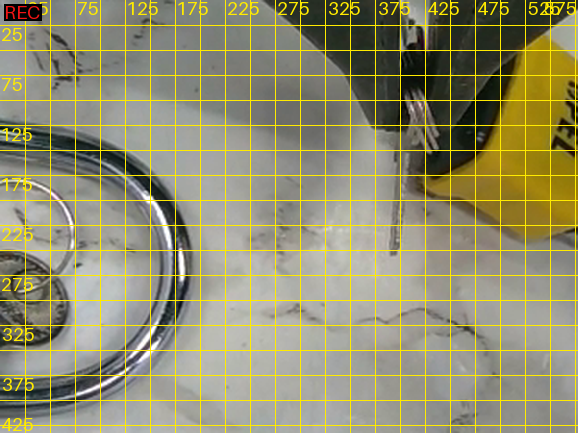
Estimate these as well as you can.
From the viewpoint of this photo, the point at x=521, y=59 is 15.4cm away.
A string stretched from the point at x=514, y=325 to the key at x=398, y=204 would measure 4.3cm.
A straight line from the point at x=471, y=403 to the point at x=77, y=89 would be 11.5cm long.
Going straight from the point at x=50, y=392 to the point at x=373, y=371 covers 6.8cm.
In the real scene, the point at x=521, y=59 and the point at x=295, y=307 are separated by 7.6cm, point to point.
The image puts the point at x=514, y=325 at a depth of 17.3cm.
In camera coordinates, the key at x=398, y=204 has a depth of 17.1cm.
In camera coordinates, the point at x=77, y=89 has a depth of 15.5cm.
